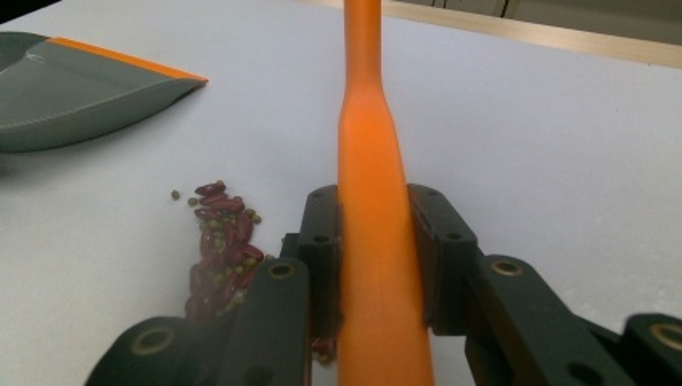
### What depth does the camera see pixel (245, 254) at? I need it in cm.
17 centimetres

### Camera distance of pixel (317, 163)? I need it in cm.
22 centimetres

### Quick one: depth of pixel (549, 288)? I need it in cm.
6 centimetres

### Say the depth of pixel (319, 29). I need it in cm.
34 centimetres

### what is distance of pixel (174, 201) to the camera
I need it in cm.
20 centimetres

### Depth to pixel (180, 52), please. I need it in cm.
32 centimetres

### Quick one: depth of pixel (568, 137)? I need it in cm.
23 centimetres

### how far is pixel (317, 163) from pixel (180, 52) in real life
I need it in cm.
20 centimetres

